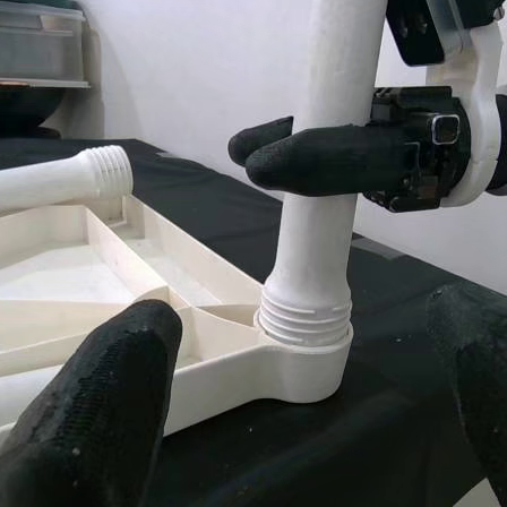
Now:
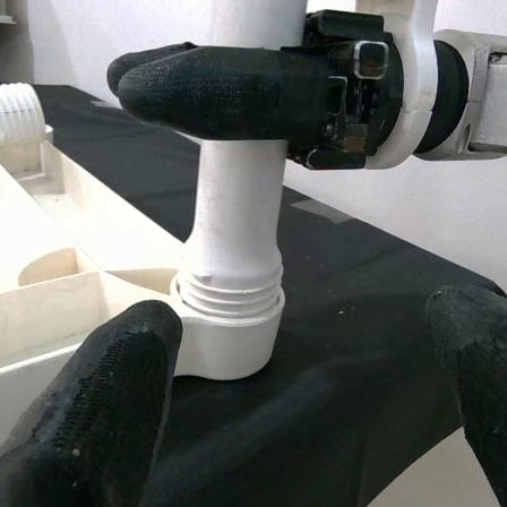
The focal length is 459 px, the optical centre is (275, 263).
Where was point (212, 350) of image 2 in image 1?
[290, 375]
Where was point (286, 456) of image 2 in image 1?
[357, 470]
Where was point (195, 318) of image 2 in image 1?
[276, 346]
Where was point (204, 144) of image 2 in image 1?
[287, 195]
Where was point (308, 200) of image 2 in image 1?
[361, 239]
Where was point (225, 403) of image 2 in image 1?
[302, 421]
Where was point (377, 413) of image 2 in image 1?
[438, 435]
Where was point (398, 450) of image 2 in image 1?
[460, 473]
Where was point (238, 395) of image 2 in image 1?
[312, 414]
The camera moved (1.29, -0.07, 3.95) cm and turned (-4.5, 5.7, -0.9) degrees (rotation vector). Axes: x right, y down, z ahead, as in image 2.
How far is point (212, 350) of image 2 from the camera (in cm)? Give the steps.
Same point in image 1: (290, 375)
Lens distortion: small
Without the rotation = (290, 375) rotated by (4.5, -5.7, 0.9) degrees = (243, 337)
Disparity in x = 243 - 212 = 31 px
Pixels from centre = 243 - 275 = -32 px
Depth = (focal length * move right - pixels from centre * move ahead) / disparity = (459 * 1.29 - (-32) * 3.95) / 31 = (592.11 - (-126.4)) / 31 = 718.51 / 31 = 23.2 cm
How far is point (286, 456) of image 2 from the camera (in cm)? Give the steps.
Same point in image 1: (357, 470)
Lens distortion: small
Without the rotation = (357, 470) rotated by (4.5, -5.7, 0.9) degrees = (306, 427)
Disparity in y = 427 - 456 = -29 px
Pixels from centre = 427 - 263 = 164 px
Depth = (focal length * move down - pixels from centre * move ahead) / disparity = (459 * (-0.07) - 164 * 3.95) / (-29) = (-32.13 - 647.8) / (-29) = -679.93 / (-29) = 23.4 cm
